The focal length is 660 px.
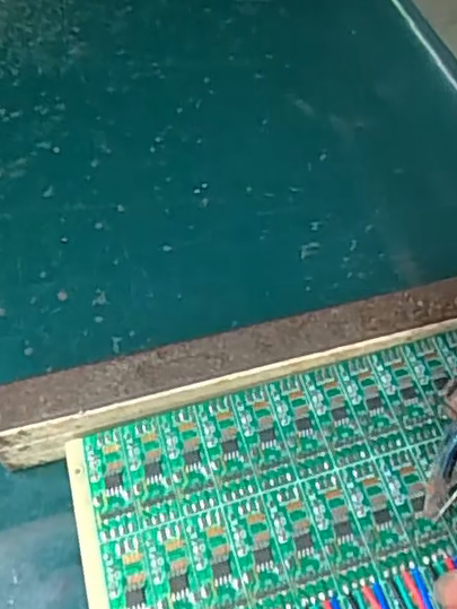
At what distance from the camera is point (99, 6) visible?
386 millimetres

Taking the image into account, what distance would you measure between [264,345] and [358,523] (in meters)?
0.061

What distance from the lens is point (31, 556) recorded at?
0.209 metres

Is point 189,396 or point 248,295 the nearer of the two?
point 189,396

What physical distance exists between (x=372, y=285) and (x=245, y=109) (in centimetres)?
12.3

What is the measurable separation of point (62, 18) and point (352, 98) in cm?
17.9

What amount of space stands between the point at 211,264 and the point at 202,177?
0.052 metres

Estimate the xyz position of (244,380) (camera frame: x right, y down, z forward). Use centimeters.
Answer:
(0.5, 2.4, 21.4)

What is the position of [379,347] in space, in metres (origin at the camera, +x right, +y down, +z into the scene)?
(0.051, 0.014, 0.221)

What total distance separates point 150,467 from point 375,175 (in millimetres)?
173

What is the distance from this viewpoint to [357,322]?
0.221 meters

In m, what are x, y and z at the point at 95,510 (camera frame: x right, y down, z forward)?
(-0.038, 0.059, 0.196)

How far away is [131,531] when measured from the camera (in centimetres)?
19.3

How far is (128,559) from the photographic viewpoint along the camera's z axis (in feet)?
0.620

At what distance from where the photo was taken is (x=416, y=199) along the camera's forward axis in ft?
0.958

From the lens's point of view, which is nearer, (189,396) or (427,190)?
(189,396)

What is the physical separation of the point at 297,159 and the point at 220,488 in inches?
6.61

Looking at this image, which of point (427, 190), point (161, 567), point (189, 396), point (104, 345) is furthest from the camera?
point (427, 190)

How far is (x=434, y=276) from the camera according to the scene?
0.268 metres

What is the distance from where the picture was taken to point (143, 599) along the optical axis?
7.23 inches

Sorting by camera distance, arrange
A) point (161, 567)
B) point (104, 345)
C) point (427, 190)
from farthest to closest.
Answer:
point (427, 190), point (104, 345), point (161, 567)

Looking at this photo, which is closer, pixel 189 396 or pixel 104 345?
pixel 189 396

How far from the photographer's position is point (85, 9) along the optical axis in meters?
0.384
